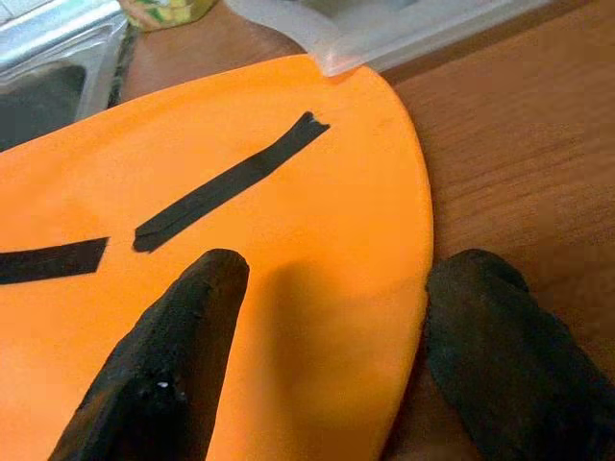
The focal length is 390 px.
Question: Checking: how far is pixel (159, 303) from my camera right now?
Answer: 0.073 meters

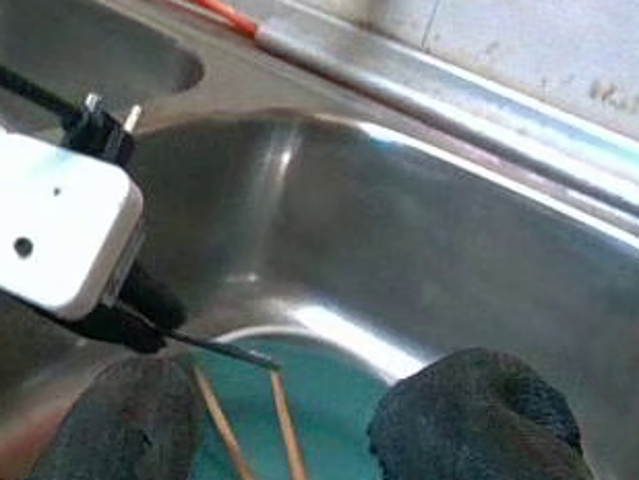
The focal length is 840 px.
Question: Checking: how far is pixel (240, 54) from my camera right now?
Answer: 0.594 meters

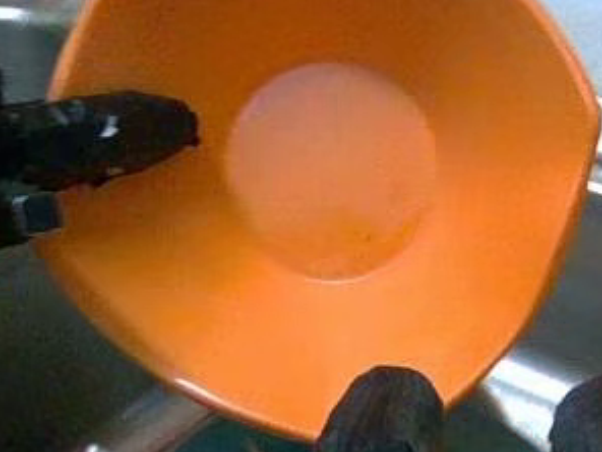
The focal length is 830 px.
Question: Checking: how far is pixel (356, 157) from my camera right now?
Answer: 0.359 meters

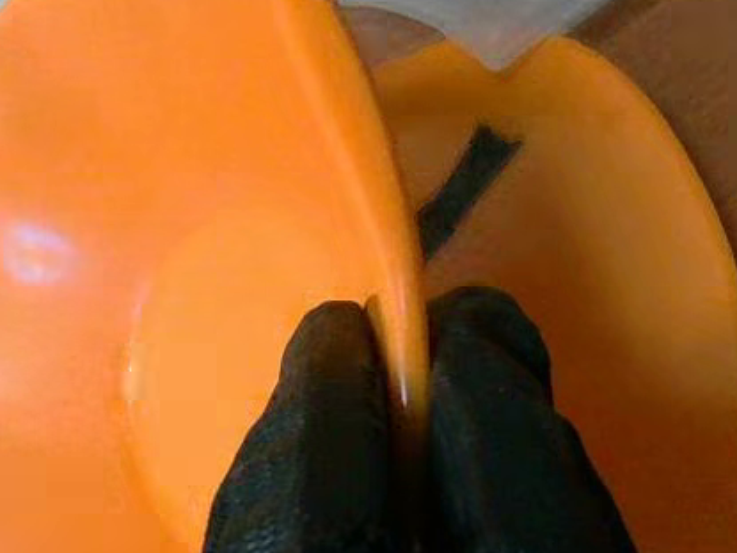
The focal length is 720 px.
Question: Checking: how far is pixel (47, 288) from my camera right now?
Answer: 0.202 meters

